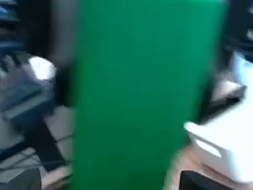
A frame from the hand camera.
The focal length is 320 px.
Does the green block seen at (145, 92) fall at a range of less than 200 millimetres from the camera? Reply YES or NO. Answer: YES
what is distance of point (42, 155) to the camera
In millimeters, please. Answer: 977 millimetres
Estimate depth: point (170, 162). In millimeters, please. Answer: 90 millimetres
If you measured straight from point (239, 137) to the green block seen at (145, 92) with a ruler, what would you get? In millimeters, please. Answer: 629 millimetres
